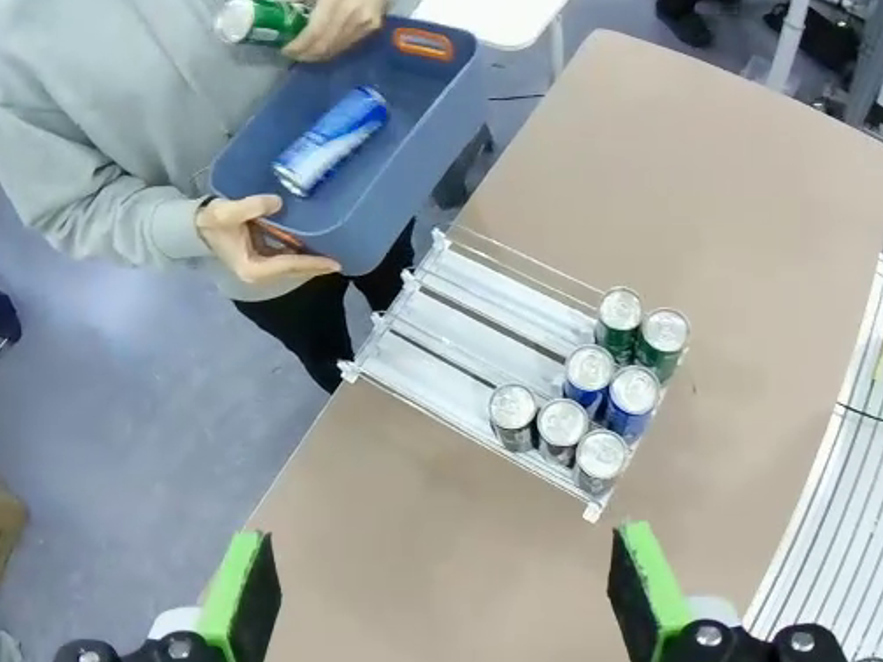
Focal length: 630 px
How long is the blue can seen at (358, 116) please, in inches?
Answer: 5.8 inches
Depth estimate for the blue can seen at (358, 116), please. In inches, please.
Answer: 25.9 inches
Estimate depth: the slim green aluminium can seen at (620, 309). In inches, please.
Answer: 26.1 inches
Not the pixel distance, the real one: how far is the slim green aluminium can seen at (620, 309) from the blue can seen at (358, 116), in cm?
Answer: 35.4 centimetres
